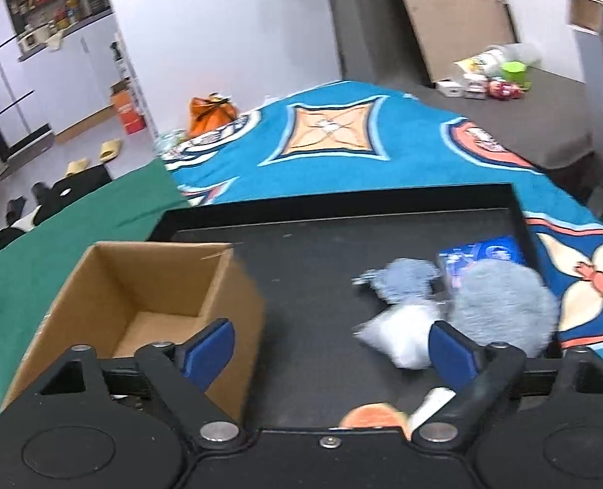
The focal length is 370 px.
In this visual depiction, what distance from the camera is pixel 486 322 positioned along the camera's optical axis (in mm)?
207

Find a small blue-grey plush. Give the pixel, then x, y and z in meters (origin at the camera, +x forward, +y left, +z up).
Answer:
(400, 280), at (0.295, -0.080, -0.030)

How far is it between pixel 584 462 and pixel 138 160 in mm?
1879

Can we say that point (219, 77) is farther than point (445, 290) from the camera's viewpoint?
Yes

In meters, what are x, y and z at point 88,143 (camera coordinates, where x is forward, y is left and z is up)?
(2.074, 1.402, 0.642)

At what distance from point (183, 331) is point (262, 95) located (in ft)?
4.701

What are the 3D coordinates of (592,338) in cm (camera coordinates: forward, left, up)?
(23.2, -24.0, -8.1)

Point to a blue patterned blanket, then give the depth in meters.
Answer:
[370,141], 0.504 meters

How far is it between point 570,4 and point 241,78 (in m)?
1.413

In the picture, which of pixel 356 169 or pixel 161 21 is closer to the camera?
pixel 356 169

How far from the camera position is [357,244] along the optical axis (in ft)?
1.199

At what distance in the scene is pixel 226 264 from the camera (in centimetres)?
25.1

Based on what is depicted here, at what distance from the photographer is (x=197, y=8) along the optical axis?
121.4cm

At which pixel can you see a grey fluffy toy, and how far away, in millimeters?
(504, 305), 204 millimeters

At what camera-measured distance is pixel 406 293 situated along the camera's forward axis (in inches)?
11.15

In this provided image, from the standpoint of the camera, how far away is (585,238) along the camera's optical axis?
0.960ft

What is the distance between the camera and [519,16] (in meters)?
0.676

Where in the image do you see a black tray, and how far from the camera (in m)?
(320, 265), 0.360 m

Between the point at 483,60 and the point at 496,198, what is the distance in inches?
18.60

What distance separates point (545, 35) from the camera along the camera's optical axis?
64.1cm

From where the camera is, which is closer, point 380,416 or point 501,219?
point 380,416
